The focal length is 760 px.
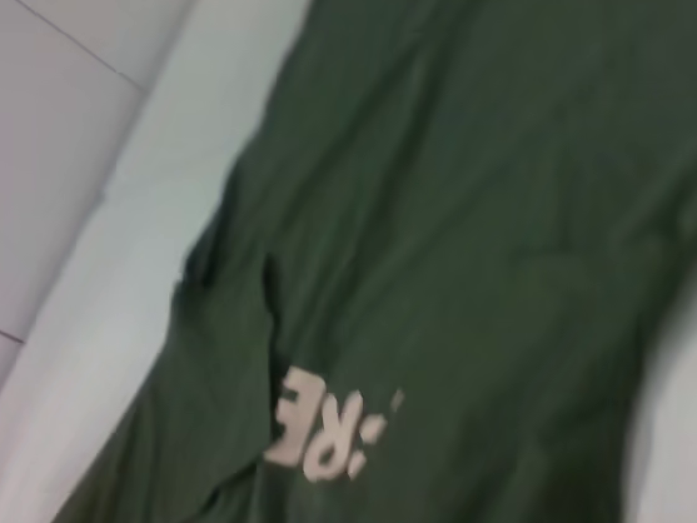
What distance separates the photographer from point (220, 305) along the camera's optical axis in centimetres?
58.3

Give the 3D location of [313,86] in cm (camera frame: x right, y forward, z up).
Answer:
(-3.2, 68.8, 15.9)

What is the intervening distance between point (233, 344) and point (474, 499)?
0.858 ft

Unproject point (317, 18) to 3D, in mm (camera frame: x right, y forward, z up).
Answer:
(-32, 777, 249)

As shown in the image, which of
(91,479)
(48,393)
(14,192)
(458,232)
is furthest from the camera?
(14,192)

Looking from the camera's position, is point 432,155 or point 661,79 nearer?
point 661,79

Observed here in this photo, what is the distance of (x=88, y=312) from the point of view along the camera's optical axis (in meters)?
0.83

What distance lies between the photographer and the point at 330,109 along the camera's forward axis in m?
0.64

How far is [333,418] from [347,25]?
415 mm

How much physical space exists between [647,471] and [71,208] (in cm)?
88.1

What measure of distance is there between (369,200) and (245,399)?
0.503ft

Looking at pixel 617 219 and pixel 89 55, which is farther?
pixel 89 55

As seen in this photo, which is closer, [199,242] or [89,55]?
[199,242]

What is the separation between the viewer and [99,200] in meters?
1.03

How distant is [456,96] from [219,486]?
0.29 meters

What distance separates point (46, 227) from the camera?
0.98 metres

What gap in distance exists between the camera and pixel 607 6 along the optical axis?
1.422 ft

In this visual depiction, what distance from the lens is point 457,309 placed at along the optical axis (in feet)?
1.28

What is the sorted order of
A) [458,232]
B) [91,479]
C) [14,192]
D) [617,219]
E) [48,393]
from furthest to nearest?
1. [14,192]
2. [48,393]
3. [91,479]
4. [458,232]
5. [617,219]

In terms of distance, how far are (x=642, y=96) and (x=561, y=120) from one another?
4.7 centimetres

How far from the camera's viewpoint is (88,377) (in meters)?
0.73

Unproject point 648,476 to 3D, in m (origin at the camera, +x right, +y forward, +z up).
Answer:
(0.108, 0.274, -0.077)

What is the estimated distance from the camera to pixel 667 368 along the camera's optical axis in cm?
28.8
